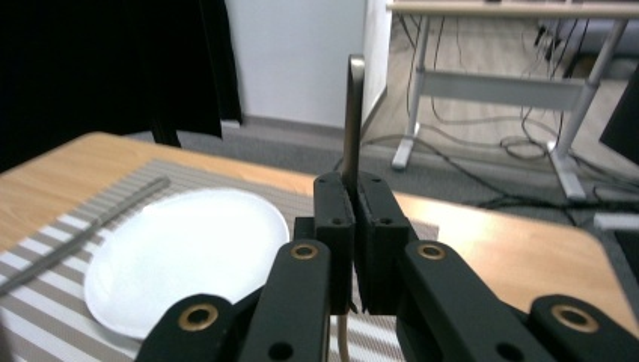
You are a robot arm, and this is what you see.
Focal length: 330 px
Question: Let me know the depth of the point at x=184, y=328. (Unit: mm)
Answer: 54 mm

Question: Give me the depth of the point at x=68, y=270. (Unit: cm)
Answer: 34.4 cm

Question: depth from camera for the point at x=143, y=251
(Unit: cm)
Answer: 35.8 cm

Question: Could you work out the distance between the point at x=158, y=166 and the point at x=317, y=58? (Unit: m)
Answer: 1.402 m

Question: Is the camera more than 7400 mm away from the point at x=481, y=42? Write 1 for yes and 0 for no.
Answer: 0

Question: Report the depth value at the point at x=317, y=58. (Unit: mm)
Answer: 1741 mm

